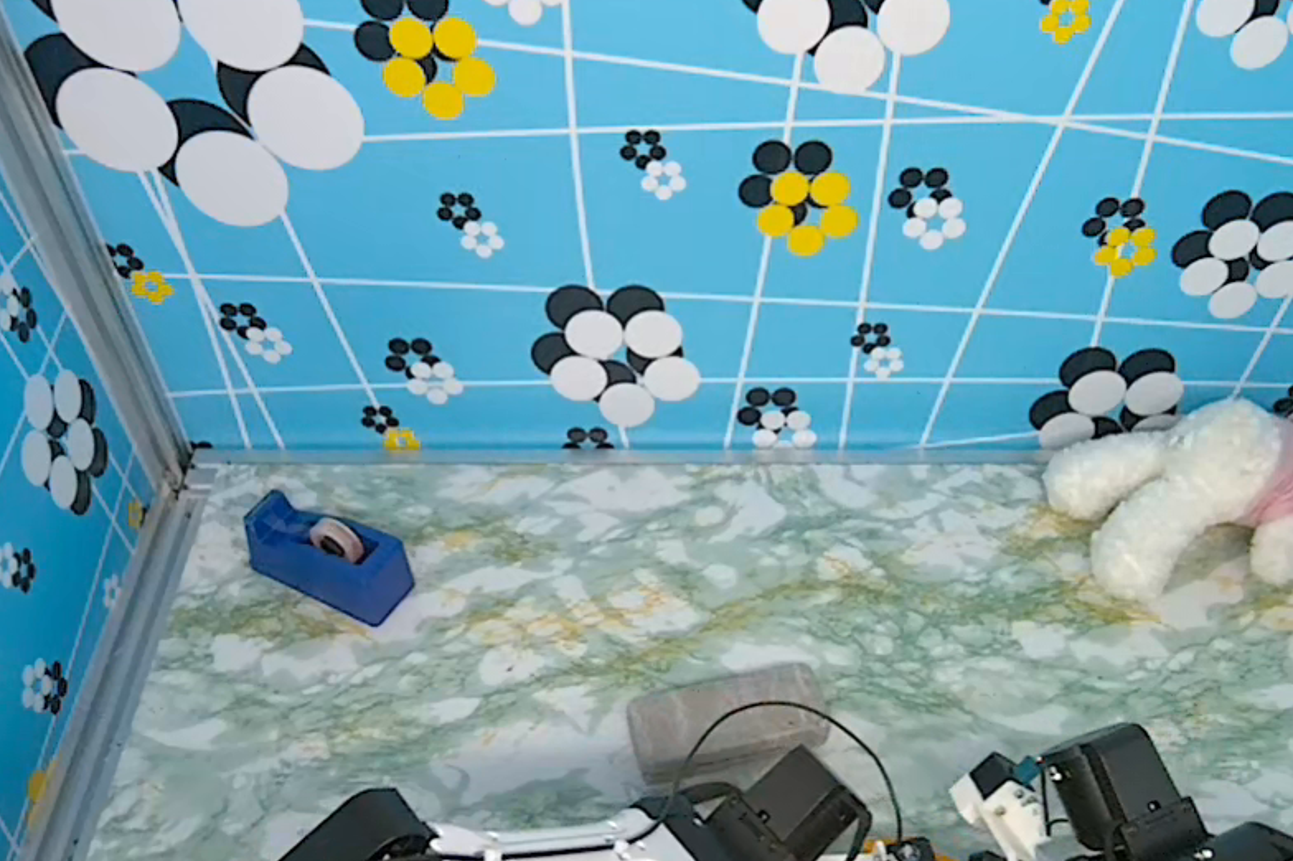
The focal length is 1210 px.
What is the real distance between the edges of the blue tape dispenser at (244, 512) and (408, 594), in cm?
16.5
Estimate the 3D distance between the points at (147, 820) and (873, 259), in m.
0.781
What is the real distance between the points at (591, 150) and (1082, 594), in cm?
59.0
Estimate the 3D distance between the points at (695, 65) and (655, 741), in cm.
53.9
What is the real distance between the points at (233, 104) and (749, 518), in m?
0.577
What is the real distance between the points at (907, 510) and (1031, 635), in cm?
17.9
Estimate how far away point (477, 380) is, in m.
1.192
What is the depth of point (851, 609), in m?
1.113
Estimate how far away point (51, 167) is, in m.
0.990
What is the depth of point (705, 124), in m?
1.007
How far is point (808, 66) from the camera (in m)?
0.962
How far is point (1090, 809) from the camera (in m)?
0.722
